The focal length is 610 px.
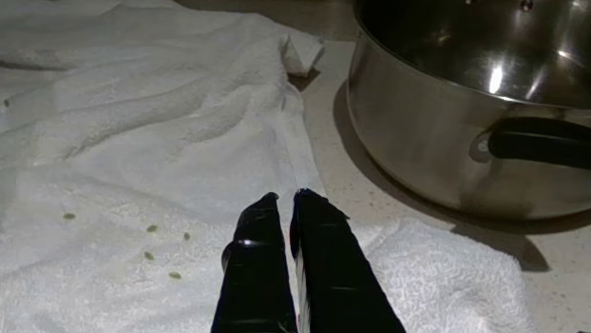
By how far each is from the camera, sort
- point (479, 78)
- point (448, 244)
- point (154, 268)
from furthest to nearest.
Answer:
point (479, 78)
point (154, 268)
point (448, 244)

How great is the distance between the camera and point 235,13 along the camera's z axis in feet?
2.117

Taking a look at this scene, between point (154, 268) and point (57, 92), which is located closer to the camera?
point (154, 268)

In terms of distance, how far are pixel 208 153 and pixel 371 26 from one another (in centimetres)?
16.5

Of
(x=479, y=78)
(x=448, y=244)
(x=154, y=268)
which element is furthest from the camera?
(x=479, y=78)

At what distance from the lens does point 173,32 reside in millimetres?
620

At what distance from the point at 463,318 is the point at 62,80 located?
0.412 meters

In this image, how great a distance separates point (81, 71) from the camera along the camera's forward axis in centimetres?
55.8

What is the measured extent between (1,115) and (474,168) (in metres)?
0.383

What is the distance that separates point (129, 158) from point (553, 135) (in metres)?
0.307

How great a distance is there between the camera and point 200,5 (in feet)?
2.217

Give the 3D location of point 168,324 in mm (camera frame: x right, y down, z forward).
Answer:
(-78, 97, 360)

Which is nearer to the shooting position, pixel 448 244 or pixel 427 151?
pixel 448 244

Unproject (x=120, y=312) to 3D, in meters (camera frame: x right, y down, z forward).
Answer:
(-0.110, 0.091, 0.365)

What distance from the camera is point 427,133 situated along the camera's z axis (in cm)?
42.6

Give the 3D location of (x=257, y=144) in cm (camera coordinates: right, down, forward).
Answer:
(-3.4, -1.7, 51.6)

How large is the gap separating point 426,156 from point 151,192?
0.202m

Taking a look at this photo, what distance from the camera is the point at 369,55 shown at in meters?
0.444

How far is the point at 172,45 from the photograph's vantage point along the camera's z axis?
0.599 m

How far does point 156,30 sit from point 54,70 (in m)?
0.109

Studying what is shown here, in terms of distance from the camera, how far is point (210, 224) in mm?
428

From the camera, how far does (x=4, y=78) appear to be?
0.559 meters

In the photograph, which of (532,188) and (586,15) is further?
(586,15)
